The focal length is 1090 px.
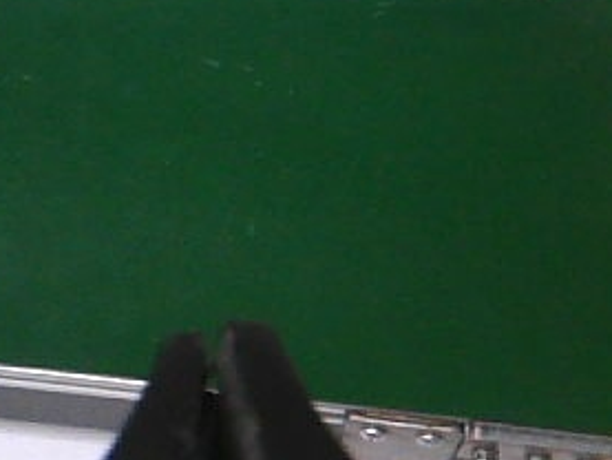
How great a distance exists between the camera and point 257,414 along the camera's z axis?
9.4 cm

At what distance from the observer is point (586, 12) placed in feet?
1.198

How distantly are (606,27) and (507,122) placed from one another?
0.049 metres

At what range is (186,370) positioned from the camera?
0.103 meters

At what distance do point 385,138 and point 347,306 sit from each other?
5.7 centimetres

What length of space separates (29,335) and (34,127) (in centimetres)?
6.9

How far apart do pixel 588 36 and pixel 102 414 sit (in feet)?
0.655

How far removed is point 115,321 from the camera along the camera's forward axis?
0.324 m

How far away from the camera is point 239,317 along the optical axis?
0.325 m

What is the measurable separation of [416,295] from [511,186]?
0.047m

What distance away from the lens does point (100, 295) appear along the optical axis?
32.6cm

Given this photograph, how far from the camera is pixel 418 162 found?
1.132 ft

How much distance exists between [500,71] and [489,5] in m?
0.025

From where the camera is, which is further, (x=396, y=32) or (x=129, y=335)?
(x=396, y=32)

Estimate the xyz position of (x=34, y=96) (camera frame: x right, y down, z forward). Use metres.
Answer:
(-0.089, -0.044, 0.351)

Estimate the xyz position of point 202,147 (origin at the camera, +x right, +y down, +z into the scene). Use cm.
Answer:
(-3.3, -2.6, 34.6)

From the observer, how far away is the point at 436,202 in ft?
1.116

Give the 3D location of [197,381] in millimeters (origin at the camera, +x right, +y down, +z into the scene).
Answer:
(-10, 14, 100)

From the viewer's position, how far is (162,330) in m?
0.323

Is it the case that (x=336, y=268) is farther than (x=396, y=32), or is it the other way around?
(x=396, y=32)
